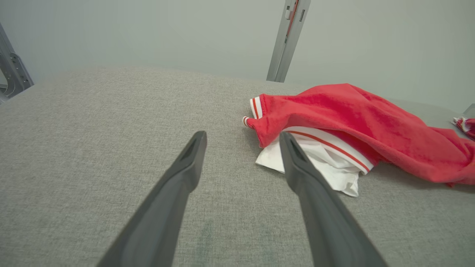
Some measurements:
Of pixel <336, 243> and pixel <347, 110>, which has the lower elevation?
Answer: pixel <347, 110>
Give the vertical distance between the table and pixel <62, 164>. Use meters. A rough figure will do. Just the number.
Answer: 0.00
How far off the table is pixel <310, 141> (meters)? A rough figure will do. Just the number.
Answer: 0.03
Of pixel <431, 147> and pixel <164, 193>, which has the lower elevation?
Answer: pixel <431, 147>
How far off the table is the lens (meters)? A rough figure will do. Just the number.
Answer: 0.17
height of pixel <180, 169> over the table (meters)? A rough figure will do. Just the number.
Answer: 0.10
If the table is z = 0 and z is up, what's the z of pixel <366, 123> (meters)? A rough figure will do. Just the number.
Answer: 0.04
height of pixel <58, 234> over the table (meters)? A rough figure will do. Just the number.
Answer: 0.00
